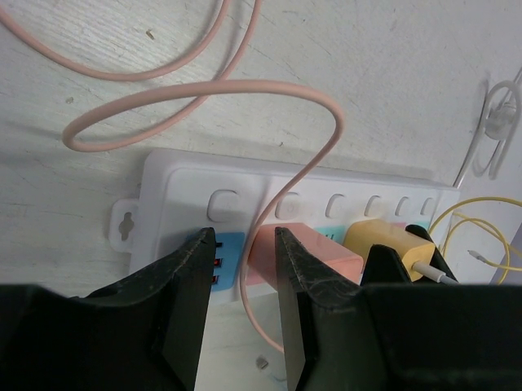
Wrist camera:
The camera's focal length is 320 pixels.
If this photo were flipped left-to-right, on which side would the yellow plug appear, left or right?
Left
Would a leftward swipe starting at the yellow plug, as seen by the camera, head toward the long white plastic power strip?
Yes
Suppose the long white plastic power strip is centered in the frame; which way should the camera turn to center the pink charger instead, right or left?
Right
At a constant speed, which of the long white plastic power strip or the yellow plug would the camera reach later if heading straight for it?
The yellow plug
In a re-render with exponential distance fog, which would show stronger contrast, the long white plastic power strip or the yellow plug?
The long white plastic power strip
